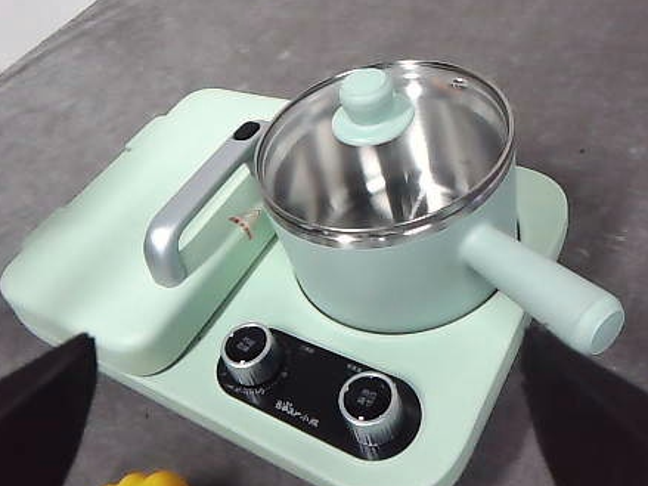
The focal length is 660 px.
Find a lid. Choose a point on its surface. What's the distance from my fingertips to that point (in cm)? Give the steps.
Where the fingertips would meet: pixel (313, 353), depth: about 12.3 cm
Lid: pixel (390, 149), depth: about 38.9 cm
Forward = object depth - fingertip depth = 38.9 - 12.3 = 26.6 cm
Right of the fingertips: about 4.7 cm
Down from the fingertips: about -5.5 cm
Straight-line distance = sqrt(forward^2 + right^2 + down^2) = sqrt(26.6^2 + 4.7^2 + (-5.5)^2) = 27.6 cm
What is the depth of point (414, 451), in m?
0.347
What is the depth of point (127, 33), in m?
0.935
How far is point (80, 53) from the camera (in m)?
0.926
